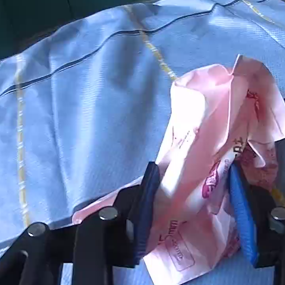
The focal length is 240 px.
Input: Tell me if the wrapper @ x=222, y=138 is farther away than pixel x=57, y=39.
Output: no
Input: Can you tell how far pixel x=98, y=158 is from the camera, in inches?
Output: It's roughly 7 inches from the lens.
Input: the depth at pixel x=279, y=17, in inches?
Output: Approximately 9 inches.
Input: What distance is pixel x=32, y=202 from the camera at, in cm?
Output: It's 16 centimeters away.
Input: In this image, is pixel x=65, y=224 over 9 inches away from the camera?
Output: no
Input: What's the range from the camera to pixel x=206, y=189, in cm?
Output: About 11 centimeters.
